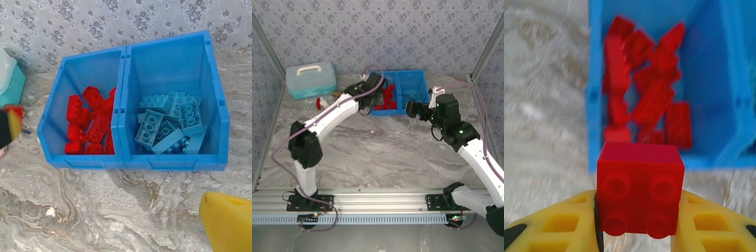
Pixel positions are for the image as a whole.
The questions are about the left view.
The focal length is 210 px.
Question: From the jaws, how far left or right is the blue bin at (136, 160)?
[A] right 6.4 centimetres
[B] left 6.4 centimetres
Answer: A

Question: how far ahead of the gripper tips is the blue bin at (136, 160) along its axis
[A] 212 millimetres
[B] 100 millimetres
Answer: A

